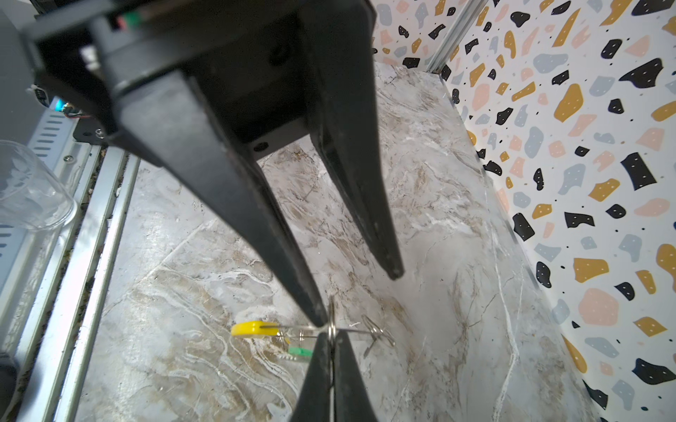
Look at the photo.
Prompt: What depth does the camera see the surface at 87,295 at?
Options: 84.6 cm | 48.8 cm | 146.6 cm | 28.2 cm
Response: 28.2 cm

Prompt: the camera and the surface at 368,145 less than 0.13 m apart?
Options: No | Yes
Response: Yes

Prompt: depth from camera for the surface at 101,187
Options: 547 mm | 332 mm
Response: 332 mm

